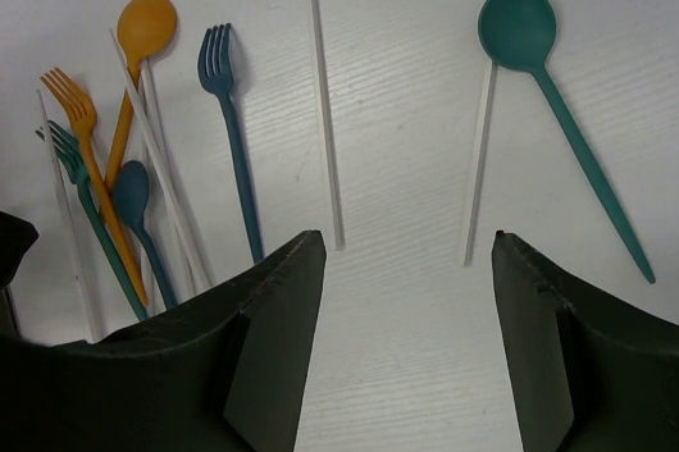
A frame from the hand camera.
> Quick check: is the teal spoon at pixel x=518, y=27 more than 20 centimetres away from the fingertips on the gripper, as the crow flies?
no
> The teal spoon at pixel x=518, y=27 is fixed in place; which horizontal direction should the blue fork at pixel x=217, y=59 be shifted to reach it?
right
